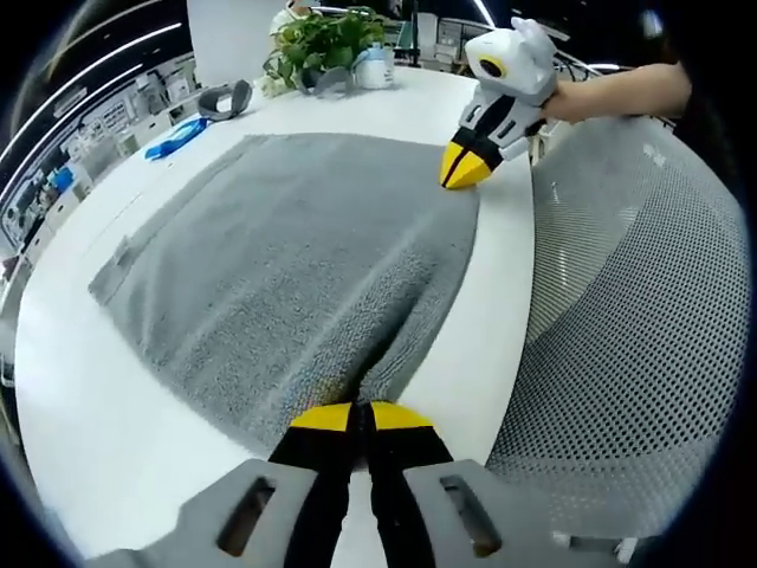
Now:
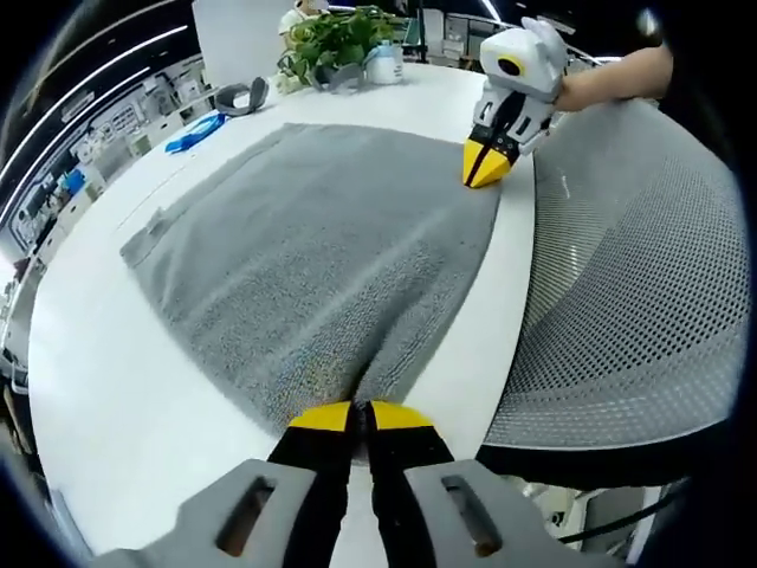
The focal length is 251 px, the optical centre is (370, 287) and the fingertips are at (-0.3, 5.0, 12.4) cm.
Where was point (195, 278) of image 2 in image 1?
[176, 312]
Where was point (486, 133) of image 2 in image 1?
[469, 135]
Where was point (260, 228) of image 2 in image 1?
[239, 250]
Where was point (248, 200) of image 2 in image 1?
[220, 220]
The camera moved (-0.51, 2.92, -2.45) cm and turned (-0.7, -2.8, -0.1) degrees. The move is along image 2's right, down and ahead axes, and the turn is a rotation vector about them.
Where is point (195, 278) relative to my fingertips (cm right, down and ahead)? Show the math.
Same point in image 1: (176, 312)
Lens distortion: too large to triangulate
Depth by eye ≈ 17.7 cm
Right of the camera ≈ -15.0 cm
Down from the camera ≈ -0.8 cm
From the fingertips = (right, down, depth) - fingertips = (-15.0, -0.8, 17.7) - (-0.3, 5.0, 12.4) = (-14.7, -5.8, 5.3) cm
Would the fingertips close on that exact spot? no
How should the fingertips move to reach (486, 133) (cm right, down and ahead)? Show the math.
Same point in image 1: (469, 135)
Lens distortion: too large to triangulate
Depth by eye ≈ 19.8 cm
Right of the camera ≈ 11.8 cm
Down from the camera ≈ -15.6 cm
From the fingertips = (right, down, depth) - fingertips = (11.8, -15.6, 19.8) - (-0.3, 5.0, 12.4) = (12.1, -20.6, 7.4) cm
Would the fingertips close on that exact spot? no
